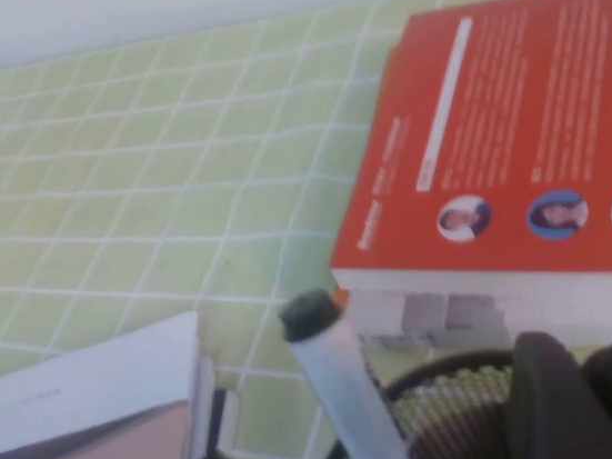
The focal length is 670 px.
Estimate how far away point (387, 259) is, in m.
0.299
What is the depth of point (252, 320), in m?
0.353
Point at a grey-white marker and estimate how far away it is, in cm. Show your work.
Position in the image: (350, 410)
Opposite edges: (334, 426), (383, 400)
Size in pixels = √((383 − 334)² + (426 − 400)²) = 55 px
Physical size ≈ 1.3 cm
Depth = focal length × physical size ÷ size in pixels = 670 × 1.3 ÷ 55 = 15.8 cm
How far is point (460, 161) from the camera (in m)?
0.316
